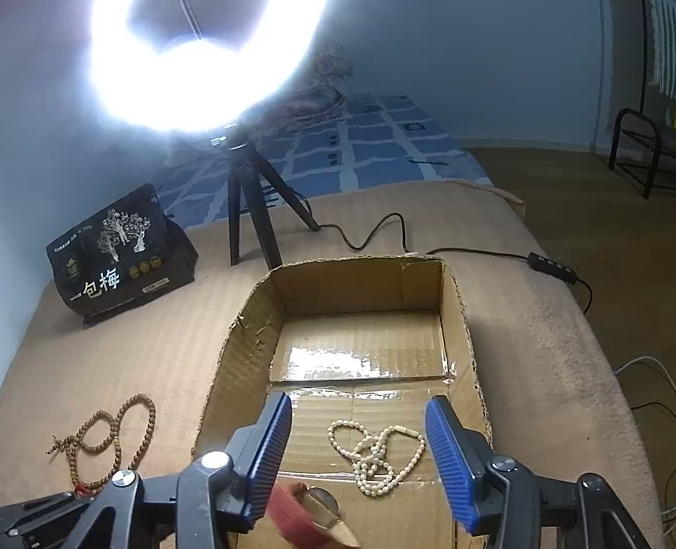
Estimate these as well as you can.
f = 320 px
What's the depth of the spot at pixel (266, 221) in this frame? About 14.1 inches.
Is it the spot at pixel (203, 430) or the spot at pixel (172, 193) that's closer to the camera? The spot at pixel (203, 430).
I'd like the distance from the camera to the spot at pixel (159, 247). About 15.7 inches.
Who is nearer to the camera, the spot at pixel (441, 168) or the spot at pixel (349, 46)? The spot at pixel (441, 168).
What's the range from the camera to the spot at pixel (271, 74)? About 10.3 inches.
